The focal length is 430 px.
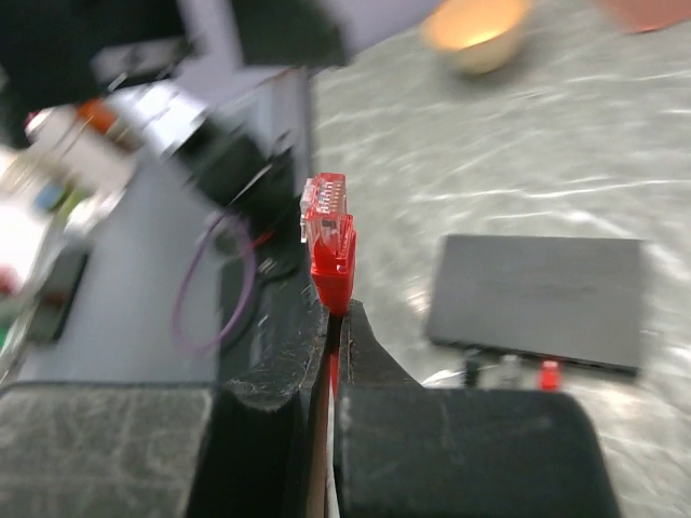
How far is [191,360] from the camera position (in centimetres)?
49.4

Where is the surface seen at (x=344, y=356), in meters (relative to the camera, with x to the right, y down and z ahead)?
(-0.002, 0.022, 0.093)

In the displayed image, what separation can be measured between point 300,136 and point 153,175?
0.303 metres

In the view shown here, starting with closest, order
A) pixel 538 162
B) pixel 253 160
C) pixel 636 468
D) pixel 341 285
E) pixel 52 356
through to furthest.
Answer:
pixel 341 285 < pixel 636 468 < pixel 538 162 < pixel 253 160 < pixel 52 356

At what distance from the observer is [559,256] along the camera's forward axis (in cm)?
34.0

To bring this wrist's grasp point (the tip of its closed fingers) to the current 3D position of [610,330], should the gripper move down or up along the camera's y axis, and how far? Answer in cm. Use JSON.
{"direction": "down", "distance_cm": 3.4}

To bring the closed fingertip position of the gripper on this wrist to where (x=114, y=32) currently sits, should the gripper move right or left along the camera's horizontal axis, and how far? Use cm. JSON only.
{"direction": "left", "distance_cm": 8.8}

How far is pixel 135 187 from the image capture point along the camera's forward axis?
2.441ft

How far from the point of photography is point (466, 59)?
18.49 inches

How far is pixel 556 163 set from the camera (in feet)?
1.340

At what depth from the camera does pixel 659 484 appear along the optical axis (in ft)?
0.884

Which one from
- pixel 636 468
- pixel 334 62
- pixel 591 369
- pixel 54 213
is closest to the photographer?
pixel 334 62

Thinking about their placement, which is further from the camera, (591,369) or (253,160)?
(253,160)

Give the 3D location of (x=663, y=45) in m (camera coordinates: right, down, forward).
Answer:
(0.307, -0.209, 0.417)

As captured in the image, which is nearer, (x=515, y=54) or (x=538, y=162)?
(x=538, y=162)

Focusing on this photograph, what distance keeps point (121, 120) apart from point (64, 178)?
5.64 inches

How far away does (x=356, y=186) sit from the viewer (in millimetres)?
513

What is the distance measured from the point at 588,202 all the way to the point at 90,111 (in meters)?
0.772

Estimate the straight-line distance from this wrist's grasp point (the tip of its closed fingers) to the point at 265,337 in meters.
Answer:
0.334

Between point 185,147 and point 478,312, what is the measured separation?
1.057ft

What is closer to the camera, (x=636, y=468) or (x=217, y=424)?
(x=217, y=424)

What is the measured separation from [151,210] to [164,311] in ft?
0.685

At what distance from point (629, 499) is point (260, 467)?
0.321 m

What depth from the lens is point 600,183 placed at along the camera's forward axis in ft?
1.245

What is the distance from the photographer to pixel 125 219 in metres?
0.709

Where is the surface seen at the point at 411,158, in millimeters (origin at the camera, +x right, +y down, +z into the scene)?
(68, -115, 495)

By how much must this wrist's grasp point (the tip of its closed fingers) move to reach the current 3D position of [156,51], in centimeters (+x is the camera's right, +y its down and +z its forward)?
(-7.6, -10.3, 2.4)
